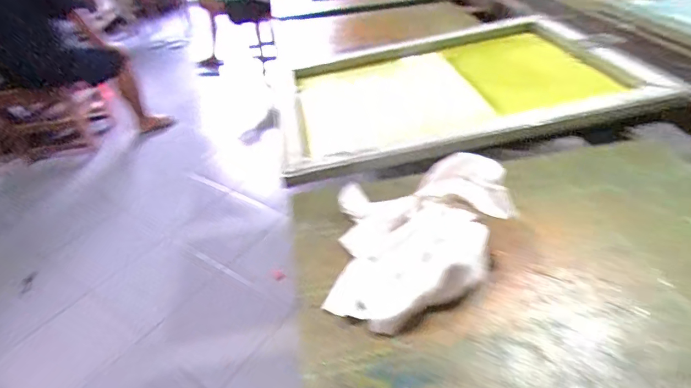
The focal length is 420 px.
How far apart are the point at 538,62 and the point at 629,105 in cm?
28.0

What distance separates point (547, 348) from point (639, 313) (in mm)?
108

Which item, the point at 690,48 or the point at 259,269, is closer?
the point at 690,48

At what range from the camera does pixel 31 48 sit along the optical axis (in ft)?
7.454

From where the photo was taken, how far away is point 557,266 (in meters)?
0.489

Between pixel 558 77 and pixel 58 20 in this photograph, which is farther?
pixel 58 20

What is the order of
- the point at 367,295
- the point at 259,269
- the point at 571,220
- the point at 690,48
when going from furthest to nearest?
the point at 259,269 > the point at 690,48 > the point at 571,220 > the point at 367,295

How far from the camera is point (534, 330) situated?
1.396 feet

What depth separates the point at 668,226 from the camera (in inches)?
20.59

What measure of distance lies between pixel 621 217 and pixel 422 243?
28.1 centimetres

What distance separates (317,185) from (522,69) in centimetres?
54.7

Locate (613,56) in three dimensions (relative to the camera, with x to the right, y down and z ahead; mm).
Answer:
(486, -250, 771)

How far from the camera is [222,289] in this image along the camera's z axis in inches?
64.91

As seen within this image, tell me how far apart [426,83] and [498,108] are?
163 millimetres

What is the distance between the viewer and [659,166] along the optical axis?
2.028 feet

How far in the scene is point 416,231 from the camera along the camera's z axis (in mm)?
490

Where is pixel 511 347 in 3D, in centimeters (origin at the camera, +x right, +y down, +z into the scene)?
(16.2, 15.0, 41.4)

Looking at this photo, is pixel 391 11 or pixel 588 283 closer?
pixel 588 283

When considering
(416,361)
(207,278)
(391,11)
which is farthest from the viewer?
(207,278)

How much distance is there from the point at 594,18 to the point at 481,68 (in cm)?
34.1

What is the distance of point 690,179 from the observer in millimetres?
594

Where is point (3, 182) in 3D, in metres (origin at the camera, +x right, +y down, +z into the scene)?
(-1.714, -0.059, 2.124)

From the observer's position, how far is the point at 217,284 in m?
1.671
